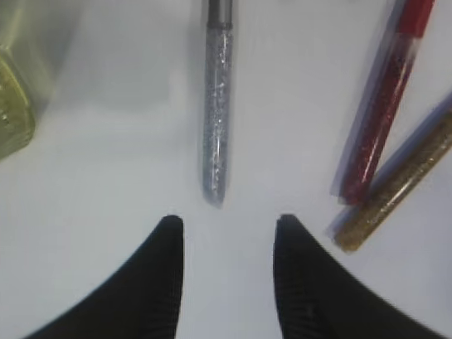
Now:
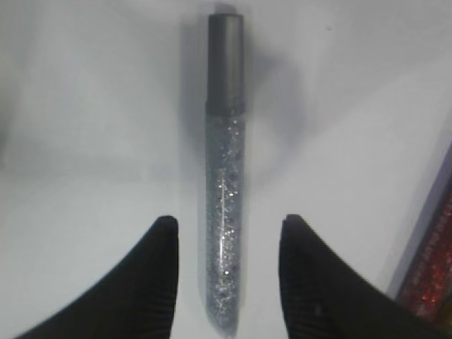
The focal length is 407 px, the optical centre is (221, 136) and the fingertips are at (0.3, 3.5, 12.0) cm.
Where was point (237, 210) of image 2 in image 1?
[226, 100]
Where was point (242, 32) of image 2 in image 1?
out of view
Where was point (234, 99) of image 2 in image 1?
[225, 18]
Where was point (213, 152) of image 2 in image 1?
[210, 54]
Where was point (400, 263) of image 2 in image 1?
[346, 142]
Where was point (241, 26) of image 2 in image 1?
out of view
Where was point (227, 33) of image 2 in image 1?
out of view
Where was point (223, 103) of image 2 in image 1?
[218, 19]
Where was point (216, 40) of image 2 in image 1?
out of view
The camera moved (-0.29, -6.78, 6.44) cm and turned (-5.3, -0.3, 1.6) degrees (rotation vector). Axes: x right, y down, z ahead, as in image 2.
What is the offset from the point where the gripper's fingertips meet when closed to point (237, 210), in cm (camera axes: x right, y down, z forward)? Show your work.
In image 1: (226, 100)
Lens distortion: small
Corrected for the turn = (226, 100) rotated by (5.3, 0.3, -1.6) degrees = (227, 61)
Shift in y = 61 − 210 = -149 px
Pixels from centre = 61 − 136 = -75 px
Depth = (focal length × move down − pixels from centre × move ahead) ÷ shift = (407 × (-6.78) − (-75) × 6.44) ÷ (-149) = (-2759.46 − (-483)) ÷ (-149) = -2276.46 ÷ (-149) = 15.3 cm
Right of the camera = (x − centre x) × depth ÷ focal length = (237 − 221) × 15.3 ÷ 407 = 0.6 cm
Down from the camera = (y − centre y) × depth ÷ focal length = (210 − 136) × 15.3 ÷ 407 = 2.8 cm
Offset = (right, down, depth) − fingertips = (0.6, 2.8, 15.3) − (0.3, 3.5, 12.0) = (0.3, -0.7, 3.3) cm
Between the fingers? no
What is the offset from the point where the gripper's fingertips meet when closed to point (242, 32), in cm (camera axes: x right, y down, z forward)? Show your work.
In image 1: out of view, so can't triangulate
Depth ≈ 13.3 cm
Right of the camera = (x − centre x) × depth ÷ focal length = (242 − 221) × 13.3 ÷ 407 = 0.7 cm
Down from the camera = (y − centre y) × depth ÷ focal length = (32 − 136) × 13.3 ÷ 407 = -3.4 cm
Offset = (right, down, depth) − fingertips = (0.7, -3.4, 13.3) − (0.3, 3.5, 12.0) = (0.4, -6.9, 1.3) cm
Between the fingers? no
